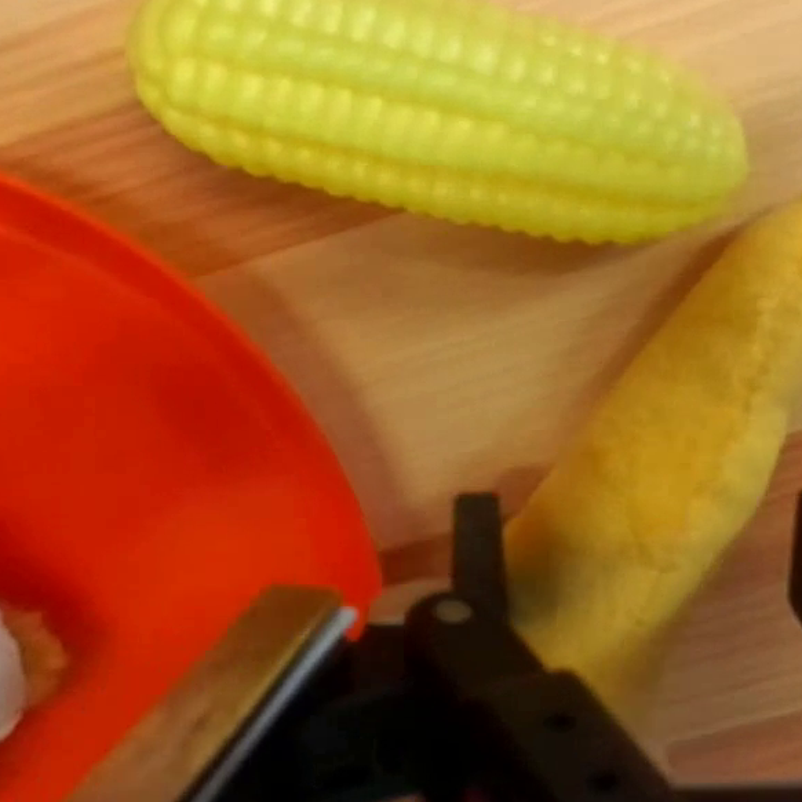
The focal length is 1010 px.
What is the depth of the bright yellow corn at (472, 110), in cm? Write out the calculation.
Real size ≈ 9.1 cm
Edge pixels: (131, 32), (746, 174)
Size in the image = √((746 - 131)² + (174 - 32)²) = 631 px
Distance = focal length · real size / size in the image = 1010 · 9.1 / 631 = 14.6 cm
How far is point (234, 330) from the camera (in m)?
0.165
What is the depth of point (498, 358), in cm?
18.2
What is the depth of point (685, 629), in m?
0.200
